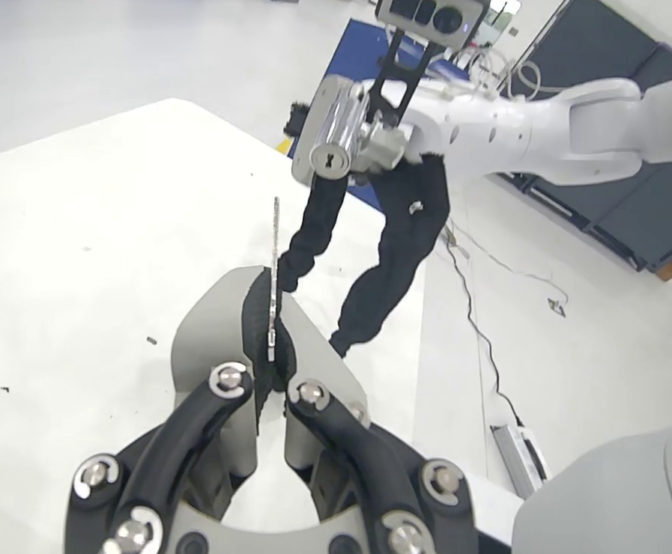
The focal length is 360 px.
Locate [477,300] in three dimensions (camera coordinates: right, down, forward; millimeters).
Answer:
(773, 133, 2127)

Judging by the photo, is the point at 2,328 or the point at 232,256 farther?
the point at 232,256

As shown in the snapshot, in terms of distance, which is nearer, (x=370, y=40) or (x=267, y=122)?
(x=370, y=40)

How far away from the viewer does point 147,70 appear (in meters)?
2.088

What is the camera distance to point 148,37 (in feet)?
8.049

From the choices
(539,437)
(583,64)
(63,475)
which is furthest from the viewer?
(583,64)

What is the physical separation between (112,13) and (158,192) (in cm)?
305.0

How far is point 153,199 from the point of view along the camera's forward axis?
45.7 cm

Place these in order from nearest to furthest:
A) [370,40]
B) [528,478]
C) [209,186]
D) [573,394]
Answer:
[209,186] < [370,40] < [528,478] < [573,394]

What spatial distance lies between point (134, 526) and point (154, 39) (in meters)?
3.275

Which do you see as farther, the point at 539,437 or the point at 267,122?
the point at 267,122

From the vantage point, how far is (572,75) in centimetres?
322.2

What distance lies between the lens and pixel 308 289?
488mm

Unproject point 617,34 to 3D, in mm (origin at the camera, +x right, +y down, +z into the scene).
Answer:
(2155, -1852, 3010)

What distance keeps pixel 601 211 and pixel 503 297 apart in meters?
2.586

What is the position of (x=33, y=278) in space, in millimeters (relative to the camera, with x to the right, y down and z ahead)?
(-287, 0, 294)

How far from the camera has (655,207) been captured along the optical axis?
3.875 m

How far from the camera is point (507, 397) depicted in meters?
1.650

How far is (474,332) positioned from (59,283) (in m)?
1.846

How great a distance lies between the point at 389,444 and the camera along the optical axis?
8.6cm

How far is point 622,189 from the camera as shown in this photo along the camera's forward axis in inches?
154.34

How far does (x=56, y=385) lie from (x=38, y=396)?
15mm

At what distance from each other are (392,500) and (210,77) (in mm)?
2969
